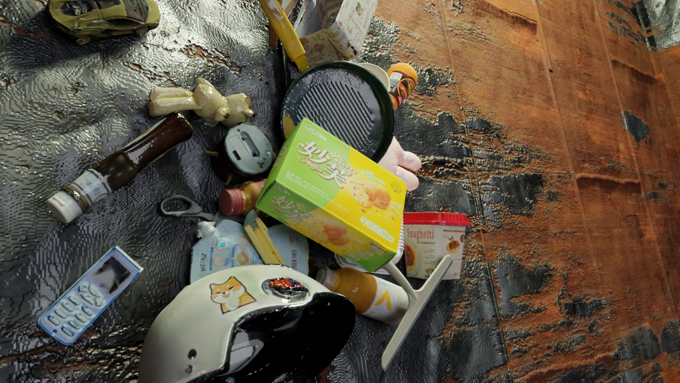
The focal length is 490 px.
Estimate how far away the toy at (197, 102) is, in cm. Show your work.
Edge pixels: (148, 96), (254, 111)
Actual size ≈ 16.0 cm
Size in pixels = √((254 - 148)² + (111 - 96)²) = 107 px
Distance from the camera = focal length × actual size / size in pixels = 490 × 16.0 / 107 = 73.3 cm
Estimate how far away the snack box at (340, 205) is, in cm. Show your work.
Edge pixels: (268, 174), (398, 248)
Actual size ≈ 22.7 cm
Size in pixels = √((398 - 268)² + (248 - 174)²) = 150 px
Distance from the camera = focal length × actual size / size in pixels = 490 × 22.7 / 150 = 74.2 cm
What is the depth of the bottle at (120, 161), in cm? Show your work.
Edge pixels: (53, 213), (187, 121)
Actual size ≈ 20.8 cm
Size in pixels = √((187 - 53)² + (213 - 121)²) = 163 px
Distance from the camera = focal length × actual size / size in pixels = 490 × 20.8 / 163 = 62.5 cm
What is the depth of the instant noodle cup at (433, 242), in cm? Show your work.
Edge pixels: (403, 225), (471, 225)
Actual size ≈ 12.9 cm
Size in pixels = 471 - 403 = 68 px
Distance from the camera = focal length × actual size / size in pixels = 490 × 12.9 / 68 = 93.0 cm
